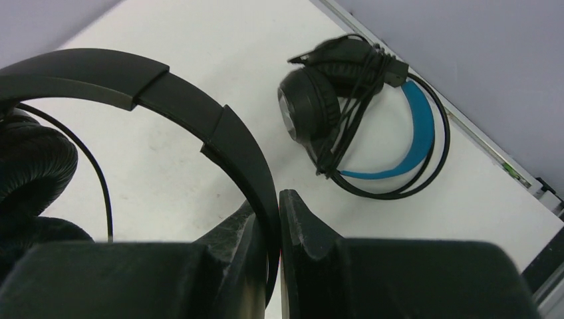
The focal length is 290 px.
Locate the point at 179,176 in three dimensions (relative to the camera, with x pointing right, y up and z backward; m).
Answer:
(-0.142, -0.025, -0.408)

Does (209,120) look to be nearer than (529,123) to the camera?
Yes

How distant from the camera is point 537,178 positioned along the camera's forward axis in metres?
0.406

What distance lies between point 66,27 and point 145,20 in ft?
0.398

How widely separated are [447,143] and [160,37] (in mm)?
453

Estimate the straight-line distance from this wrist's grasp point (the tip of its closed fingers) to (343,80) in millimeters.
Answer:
227

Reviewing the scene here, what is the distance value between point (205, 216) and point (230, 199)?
4.2 cm

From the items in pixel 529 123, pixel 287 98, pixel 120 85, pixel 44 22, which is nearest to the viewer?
pixel 120 85

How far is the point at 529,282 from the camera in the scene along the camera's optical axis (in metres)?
0.359

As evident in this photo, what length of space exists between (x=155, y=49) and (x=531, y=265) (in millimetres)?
611

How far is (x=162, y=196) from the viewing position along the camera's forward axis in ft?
1.322

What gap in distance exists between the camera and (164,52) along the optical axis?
45.6cm

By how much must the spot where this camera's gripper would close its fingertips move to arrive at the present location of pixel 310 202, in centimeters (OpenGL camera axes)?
(4.5, -4.0, -24.2)

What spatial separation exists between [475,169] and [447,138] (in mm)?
74

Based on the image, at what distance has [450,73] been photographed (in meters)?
0.420

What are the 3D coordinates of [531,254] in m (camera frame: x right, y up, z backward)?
(0.321, -0.122, -0.364)

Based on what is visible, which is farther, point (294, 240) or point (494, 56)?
point (494, 56)

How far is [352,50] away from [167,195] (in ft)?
1.008

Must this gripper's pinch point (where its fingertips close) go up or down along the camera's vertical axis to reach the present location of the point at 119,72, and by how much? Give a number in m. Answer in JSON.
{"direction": "up", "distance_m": 0.043}

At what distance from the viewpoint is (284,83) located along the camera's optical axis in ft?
1.143

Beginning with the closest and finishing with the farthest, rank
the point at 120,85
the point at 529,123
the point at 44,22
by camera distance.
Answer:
the point at 120,85 < the point at 529,123 < the point at 44,22

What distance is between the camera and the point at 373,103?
16.53 inches

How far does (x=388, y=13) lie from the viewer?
1.439 ft

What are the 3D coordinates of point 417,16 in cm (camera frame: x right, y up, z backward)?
(19.4, 20.1, -40.3)

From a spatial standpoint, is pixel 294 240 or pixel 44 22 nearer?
pixel 294 240

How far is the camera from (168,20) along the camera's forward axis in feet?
1.540

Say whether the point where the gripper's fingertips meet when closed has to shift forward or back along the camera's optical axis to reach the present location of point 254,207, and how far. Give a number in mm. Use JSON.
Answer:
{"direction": "back", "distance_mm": 52}
